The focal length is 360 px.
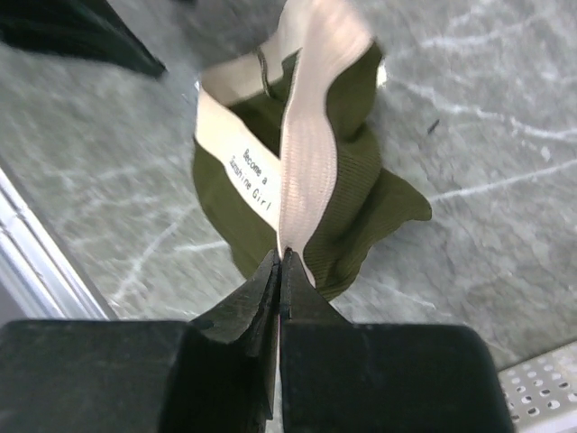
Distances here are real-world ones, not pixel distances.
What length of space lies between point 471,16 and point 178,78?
22.3cm

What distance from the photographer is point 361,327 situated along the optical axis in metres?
0.033

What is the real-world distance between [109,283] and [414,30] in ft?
1.141

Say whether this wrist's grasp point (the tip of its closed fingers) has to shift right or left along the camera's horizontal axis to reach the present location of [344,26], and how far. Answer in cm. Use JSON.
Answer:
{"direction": "right", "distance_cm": 3.1}

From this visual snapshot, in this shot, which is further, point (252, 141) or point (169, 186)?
point (169, 186)

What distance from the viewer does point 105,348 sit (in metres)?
0.032

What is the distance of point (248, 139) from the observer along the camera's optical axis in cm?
23.3

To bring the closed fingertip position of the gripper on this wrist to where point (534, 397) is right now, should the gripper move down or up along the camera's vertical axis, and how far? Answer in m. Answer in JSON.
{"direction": "down", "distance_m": 0.095}

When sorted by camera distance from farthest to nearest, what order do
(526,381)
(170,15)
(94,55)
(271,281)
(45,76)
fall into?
(45,76) > (170,15) > (526,381) > (94,55) > (271,281)

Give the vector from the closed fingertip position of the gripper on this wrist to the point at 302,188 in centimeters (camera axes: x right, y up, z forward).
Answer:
(0.9, 3.0, 1.2)

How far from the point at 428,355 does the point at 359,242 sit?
0.194 metres

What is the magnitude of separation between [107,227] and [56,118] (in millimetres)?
112

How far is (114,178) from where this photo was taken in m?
0.325

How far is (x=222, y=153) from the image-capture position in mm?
252

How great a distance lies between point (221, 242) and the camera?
310 mm

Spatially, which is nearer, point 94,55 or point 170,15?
point 94,55

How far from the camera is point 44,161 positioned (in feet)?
1.117

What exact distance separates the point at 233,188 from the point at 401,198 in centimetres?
11.6

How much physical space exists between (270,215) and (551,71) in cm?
20.6

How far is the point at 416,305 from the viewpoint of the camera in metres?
0.280

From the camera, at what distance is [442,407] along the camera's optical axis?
0.095ft

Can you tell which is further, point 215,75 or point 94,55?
point 215,75

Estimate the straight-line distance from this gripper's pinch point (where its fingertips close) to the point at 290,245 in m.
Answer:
0.009

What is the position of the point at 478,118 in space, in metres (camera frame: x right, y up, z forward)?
(0.127, 0.067, 0.245)

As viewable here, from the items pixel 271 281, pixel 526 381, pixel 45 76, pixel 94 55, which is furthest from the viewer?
pixel 45 76

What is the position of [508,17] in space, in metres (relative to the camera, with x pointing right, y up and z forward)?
(0.139, 0.129, 0.229)

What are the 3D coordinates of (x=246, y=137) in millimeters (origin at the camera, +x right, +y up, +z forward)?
(-32, 51, 234)
